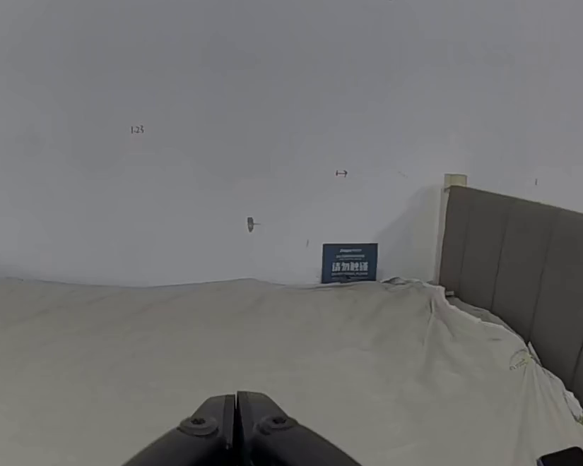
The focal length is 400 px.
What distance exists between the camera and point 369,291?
112.5cm

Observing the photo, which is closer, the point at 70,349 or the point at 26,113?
the point at 70,349

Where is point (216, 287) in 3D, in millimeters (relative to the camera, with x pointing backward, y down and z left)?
(-1144, 158, 216)

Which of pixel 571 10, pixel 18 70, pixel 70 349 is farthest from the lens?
pixel 571 10

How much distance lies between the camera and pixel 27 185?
108.4 centimetres

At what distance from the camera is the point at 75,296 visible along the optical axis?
988 mm

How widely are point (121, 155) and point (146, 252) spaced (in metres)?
0.306

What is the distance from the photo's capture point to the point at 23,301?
90.0 centimetres

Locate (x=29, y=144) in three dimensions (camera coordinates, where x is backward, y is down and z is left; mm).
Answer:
(-1060, -280, 819)

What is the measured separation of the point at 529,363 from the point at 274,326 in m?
0.544

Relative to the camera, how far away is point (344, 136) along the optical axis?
1181 mm

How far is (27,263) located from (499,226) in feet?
4.552

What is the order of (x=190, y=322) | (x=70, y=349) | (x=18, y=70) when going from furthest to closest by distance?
(x=18, y=70), (x=190, y=322), (x=70, y=349)

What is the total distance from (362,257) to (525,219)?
0.571 meters

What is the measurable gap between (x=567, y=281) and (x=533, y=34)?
103.7cm

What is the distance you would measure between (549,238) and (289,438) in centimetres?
79.0

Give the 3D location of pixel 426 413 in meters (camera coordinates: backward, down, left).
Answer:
(-0.570, 0.280, -0.216)

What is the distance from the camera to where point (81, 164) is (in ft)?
3.599

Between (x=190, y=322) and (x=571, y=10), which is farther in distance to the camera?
(x=571, y=10)

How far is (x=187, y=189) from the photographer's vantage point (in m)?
1.155

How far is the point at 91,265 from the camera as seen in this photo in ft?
3.800

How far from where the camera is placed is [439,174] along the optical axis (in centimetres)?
124.0
